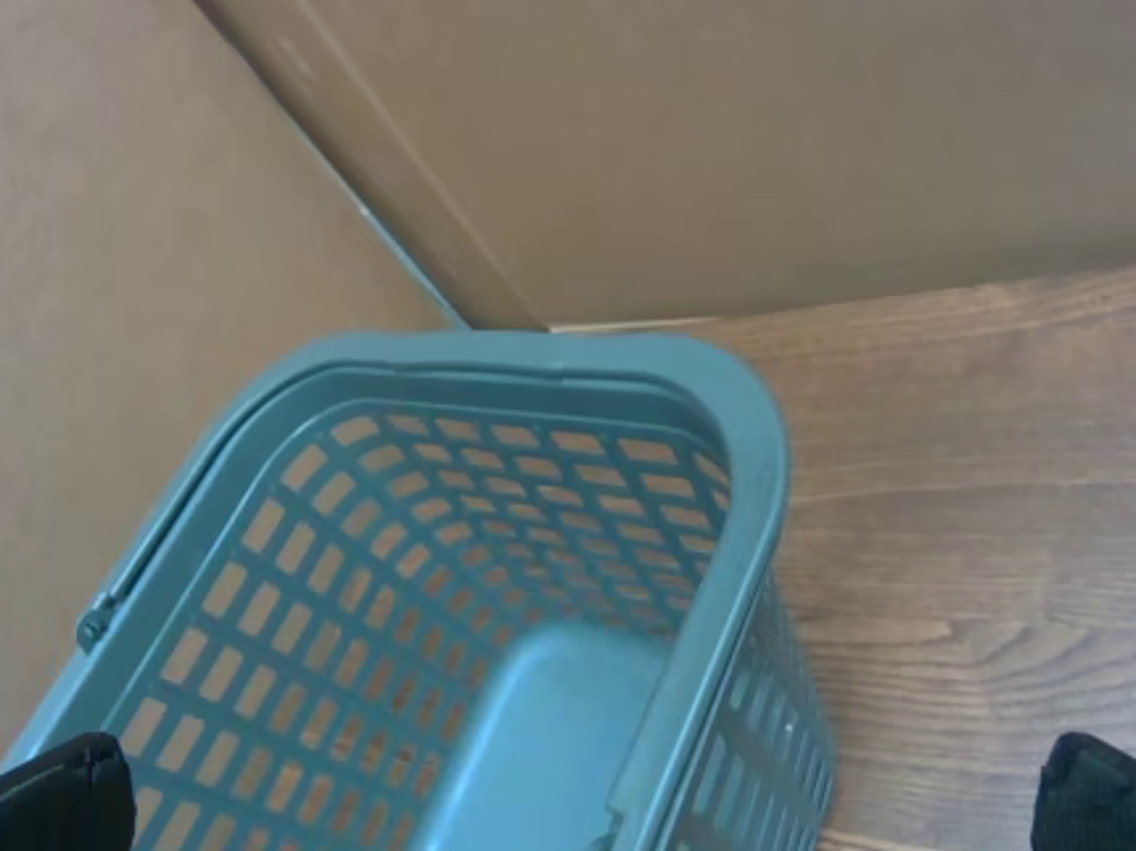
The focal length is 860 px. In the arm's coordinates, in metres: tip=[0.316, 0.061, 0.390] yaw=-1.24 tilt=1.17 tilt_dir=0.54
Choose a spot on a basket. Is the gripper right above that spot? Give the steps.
Basket: pixel (759, 477)
Where the gripper would land: below the image
Error right in the image: about 0.006 m
Error up in the image: about 0.124 m
Image right, in the arm's axes = (cos(yaw), sin(yaw)) = (cos(-1.24), sin(-1.24)) = (0.325, -0.946)
Image up, in the arm's axes = (-sin(yaw), cos(yaw)) = (0.946, 0.325)
Move = error right * image right + error up * image up = 0.006 * (0.325, -0.946) + 0.124 * (0.946, 0.325) = (0.119, 0.035) m
Target = tip + move = (0.316, 0.061) + (0.119, 0.035) = (0.435, 0.096) m
Distance to move = sqrt(0.119^2 + 0.035^2) = 0.124 m
Lined up (within 0.02 m)? 0.124 >= 0.02, so no
